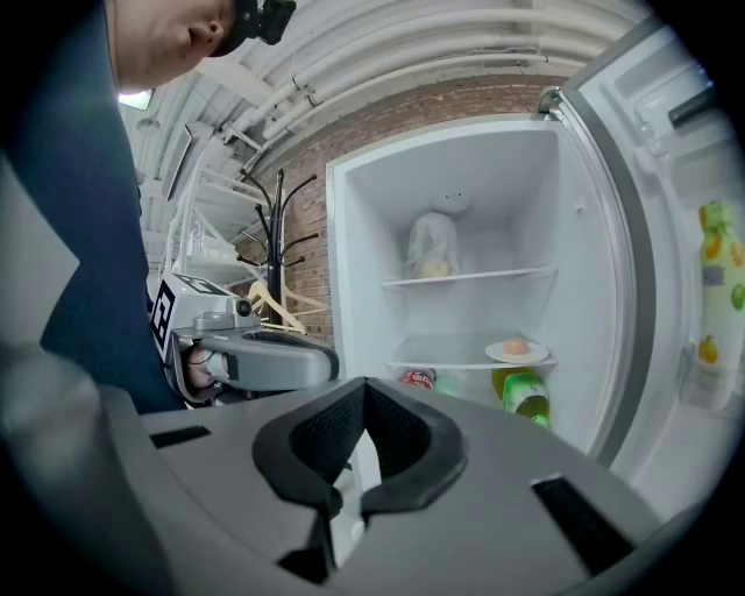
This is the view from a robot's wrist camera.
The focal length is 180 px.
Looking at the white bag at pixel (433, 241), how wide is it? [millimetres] The white bag at pixel (433, 241) is approximately 136 mm in width.
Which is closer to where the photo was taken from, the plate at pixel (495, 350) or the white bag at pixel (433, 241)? Looking at the plate at pixel (495, 350) and the white bag at pixel (433, 241), what sits nearer the lens is the plate.
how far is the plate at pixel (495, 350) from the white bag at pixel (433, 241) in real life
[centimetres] Measured point to point, the white bag at pixel (433, 241) and the plate at pixel (495, 350) are 33.0 cm apart.
